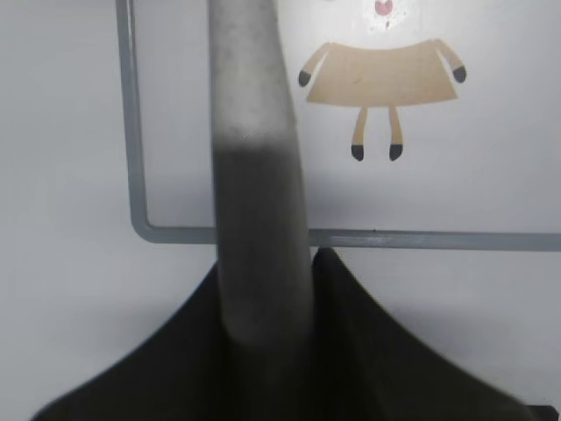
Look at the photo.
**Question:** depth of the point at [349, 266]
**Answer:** approximately 201 mm

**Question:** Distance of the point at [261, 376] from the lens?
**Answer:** approximately 89 mm

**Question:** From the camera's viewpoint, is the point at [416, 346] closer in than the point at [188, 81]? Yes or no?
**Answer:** yes

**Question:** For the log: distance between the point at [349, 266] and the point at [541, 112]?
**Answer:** approximately 102 mm

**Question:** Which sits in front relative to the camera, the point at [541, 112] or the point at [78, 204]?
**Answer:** the point at [541, 112]

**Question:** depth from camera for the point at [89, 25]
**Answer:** approximately 196 mm

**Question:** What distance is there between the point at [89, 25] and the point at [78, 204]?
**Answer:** approximately 84 mm

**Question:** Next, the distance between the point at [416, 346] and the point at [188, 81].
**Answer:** approximately 154 mm

